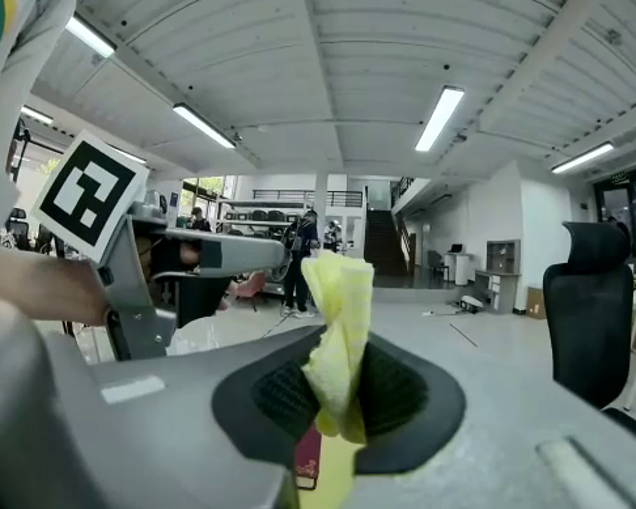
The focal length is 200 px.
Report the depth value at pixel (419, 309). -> 3063 mm.
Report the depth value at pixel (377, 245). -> 5811 mm.
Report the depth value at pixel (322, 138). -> 2812 mm.
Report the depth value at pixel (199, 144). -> 3124 mm.
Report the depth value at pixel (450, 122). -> 1871 mm.
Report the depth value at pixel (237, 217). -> 3751 mm.
